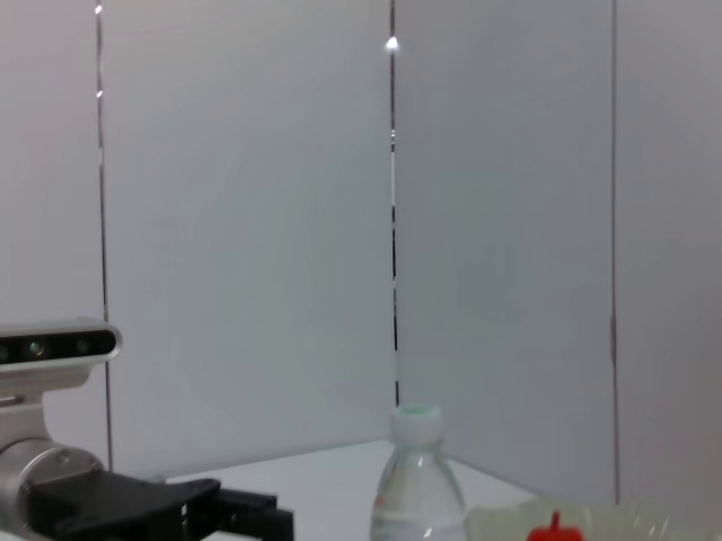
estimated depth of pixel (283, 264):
947 millimeters
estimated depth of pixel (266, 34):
926 millimeters
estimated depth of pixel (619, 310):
667 millimeters
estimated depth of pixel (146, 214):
859 millimeters
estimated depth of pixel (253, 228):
925 millimeters
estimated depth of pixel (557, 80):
730 millimeters
